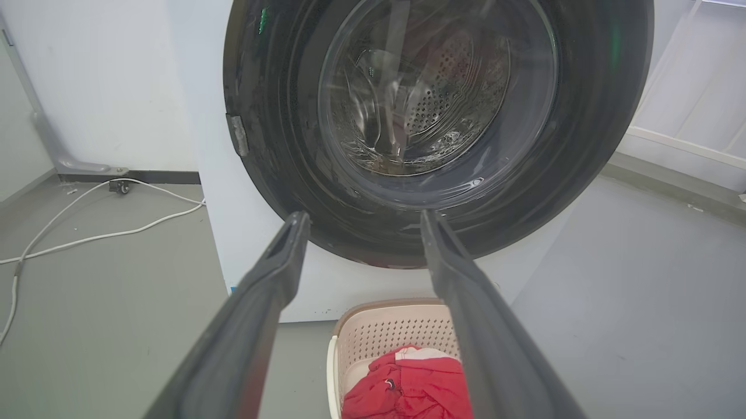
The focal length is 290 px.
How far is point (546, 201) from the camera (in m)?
0.433
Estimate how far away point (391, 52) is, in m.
0.368
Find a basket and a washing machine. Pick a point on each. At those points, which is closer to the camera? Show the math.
Basket: at (384, 325), depth ≈ 54.4 cm
Washing machine: at (384, 109), depth ≈ 41.5 cm
Compare the depths: 41.5 < 54.4
Answer: washing machine
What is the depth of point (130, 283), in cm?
68.5
